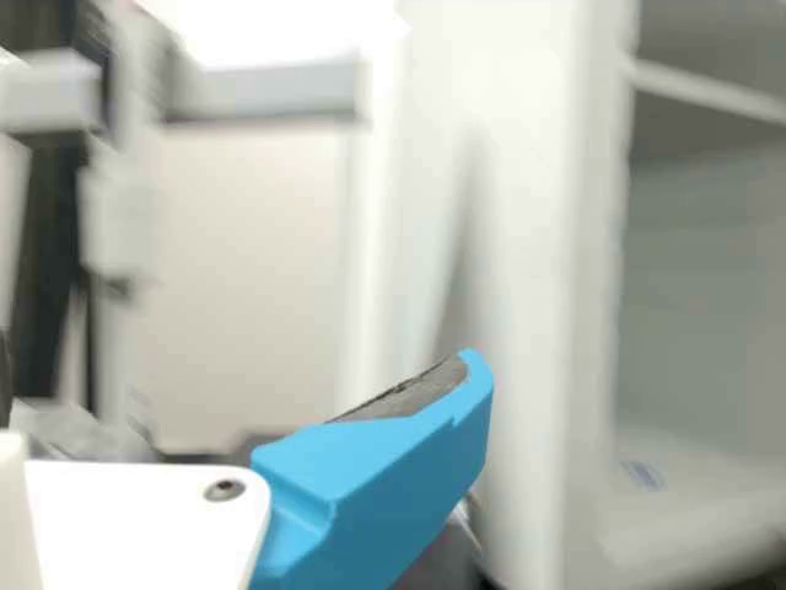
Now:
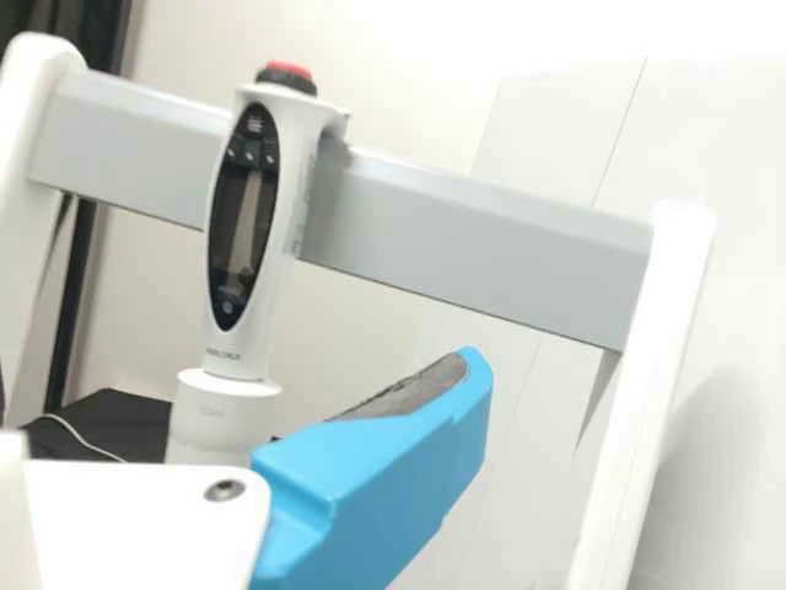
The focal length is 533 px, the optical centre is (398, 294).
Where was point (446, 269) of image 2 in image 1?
[254, 96]
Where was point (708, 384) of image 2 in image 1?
[467, 146]
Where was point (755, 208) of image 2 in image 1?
[460, 26]
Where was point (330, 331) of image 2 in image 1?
[322, 348]
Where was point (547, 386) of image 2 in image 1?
[406, 222]
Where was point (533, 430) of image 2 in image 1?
[406, 256]
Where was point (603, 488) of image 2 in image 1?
[369, 183]
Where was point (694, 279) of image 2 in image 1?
[394, 51]
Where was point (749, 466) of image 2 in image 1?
[492, 176]
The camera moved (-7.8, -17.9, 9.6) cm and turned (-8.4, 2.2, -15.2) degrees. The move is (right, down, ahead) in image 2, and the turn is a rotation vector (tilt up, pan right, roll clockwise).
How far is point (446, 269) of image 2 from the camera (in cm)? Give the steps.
Match in image 1: (254, 96)
Lens distortion: small
With the camera's turn undone = (254, 96) rotated by (8.4, -2.2, 15.2) degrees = (293, -38)
Parallax in y = -38 − 269 = -307 px
Pixels from centre = -38 − 294 = -332 px
Depth = (focal length × move down − pixels from centre × move ahead) / parallax = (533 × (-17.9) − (-332) × 9.6) / (-307) = (-9540.7 − (-3187.2)) / (-307) = -6353.5 / (-307) = 20.7 cm
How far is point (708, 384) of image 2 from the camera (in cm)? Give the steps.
Match in image 1: (467, 146)
Lens distortion: small
With the camera's turn undone = (467, 146) rotated by (8.4, -2.2, 15.2) degrees = (498, 82)
Parallax in y = 82 − 384 = -302 px
Pixels from centre = 82 − 294 = -212 px
Depth = (focal length × move down − pixels from centre × move ahead) / parallax = (533 × (-17.9) − (-212) × 9.6) / (-302) = (-9540.7 − (-2035.2)) / (-302) = -7505.5 / (-302) = 24.9 cm
